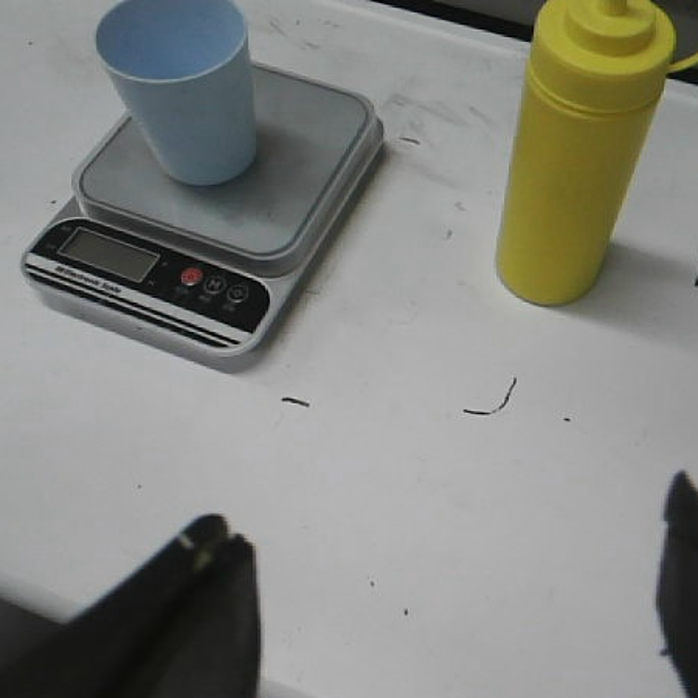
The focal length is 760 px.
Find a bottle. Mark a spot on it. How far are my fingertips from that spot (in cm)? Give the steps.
Where the fingertips would meet: pixel (457, 563), depth ~ 11.7 cm
Bottle: pixel (602, 53), depth ~ 31.8 cm
Ahead = object depth - fingertip depth = 31.8 - 11.7 = 20.1 cm
Right of the fingertips ~ 6.5 cm
Down from the fingertips ~ -15.7 cm
Distance = sqrt(ahead**2 + right**2 + down**2) = sqrt(20.1**2 + 6.5**2 + (-15.7)**2) = 26.3 cm
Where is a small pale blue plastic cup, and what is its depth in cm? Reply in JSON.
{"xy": [174, 55], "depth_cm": 41.6}
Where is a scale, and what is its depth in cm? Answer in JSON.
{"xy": [191, 270], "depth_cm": 43.0}
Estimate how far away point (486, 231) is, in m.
0.483
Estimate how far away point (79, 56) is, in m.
0.554
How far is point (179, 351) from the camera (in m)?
0.422
